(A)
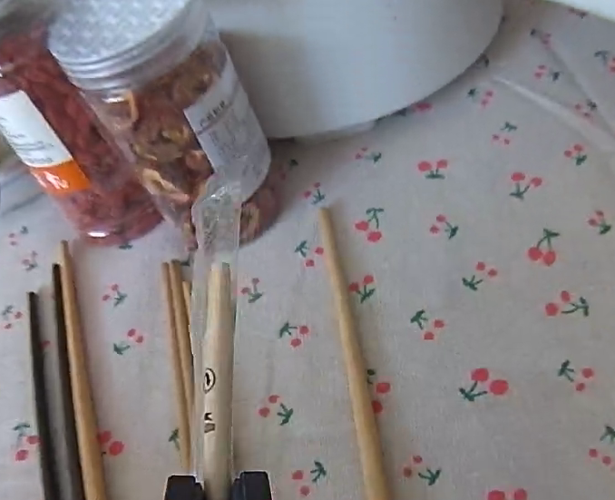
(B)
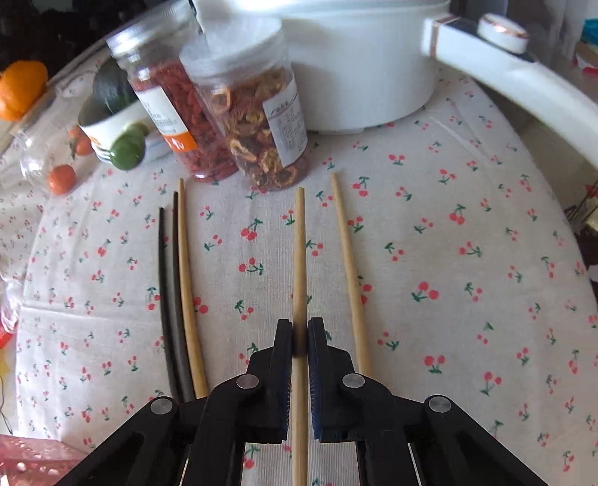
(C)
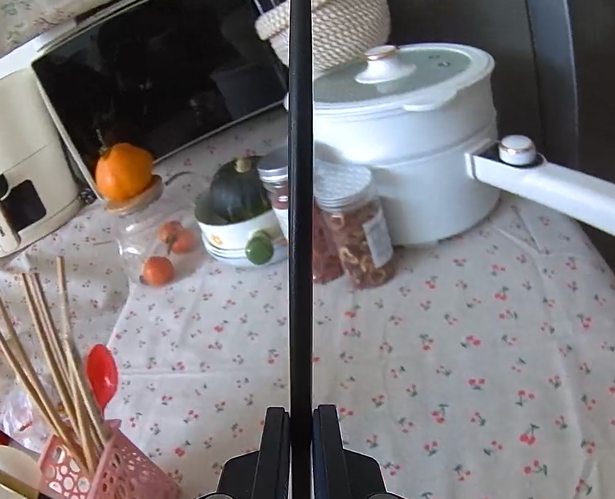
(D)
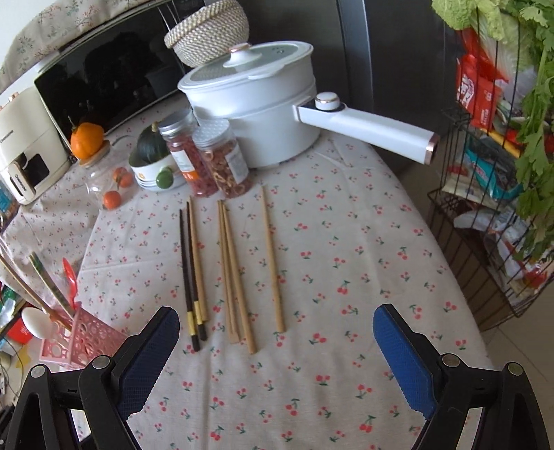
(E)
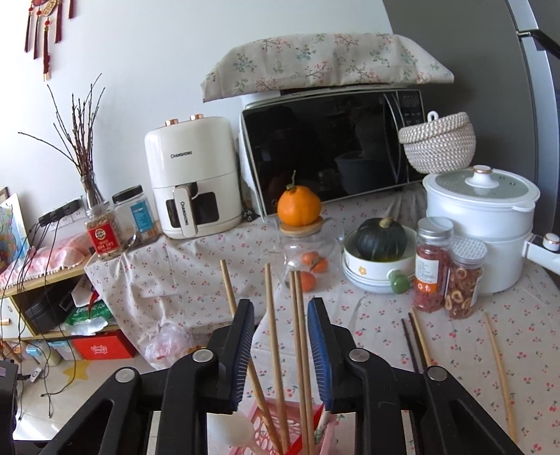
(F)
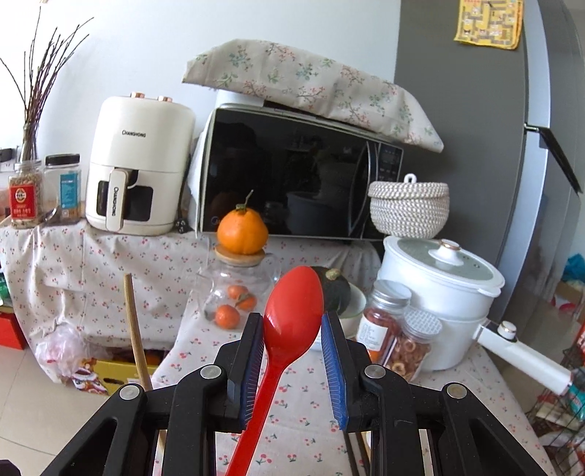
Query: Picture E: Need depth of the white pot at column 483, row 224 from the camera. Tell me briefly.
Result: Maybe 298 mm.
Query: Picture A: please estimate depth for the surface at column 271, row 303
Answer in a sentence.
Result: I'd estimate 281 mm.
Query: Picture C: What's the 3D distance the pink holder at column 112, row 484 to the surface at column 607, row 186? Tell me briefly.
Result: Around 461 mm.
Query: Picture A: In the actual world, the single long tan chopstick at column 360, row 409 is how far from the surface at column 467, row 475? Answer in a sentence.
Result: I get 46 mm.
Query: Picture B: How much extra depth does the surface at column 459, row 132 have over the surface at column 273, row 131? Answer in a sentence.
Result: My estimate is 55 mm.
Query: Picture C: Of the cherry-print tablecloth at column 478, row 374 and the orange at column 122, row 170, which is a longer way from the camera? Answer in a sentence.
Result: The orange sits farther back.
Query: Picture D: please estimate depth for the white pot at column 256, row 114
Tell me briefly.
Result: 347 mm, roughly.
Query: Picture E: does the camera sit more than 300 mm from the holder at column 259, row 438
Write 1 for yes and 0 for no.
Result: 0
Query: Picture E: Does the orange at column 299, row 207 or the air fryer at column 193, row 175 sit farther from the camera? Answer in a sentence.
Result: The air fryer is further.
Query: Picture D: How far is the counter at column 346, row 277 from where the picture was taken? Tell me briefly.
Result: 289 mm from the camera.
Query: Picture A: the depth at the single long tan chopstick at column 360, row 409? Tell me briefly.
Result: 237 mm from the camera.
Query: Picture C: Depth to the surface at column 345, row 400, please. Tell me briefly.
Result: Looks like 360 mm.
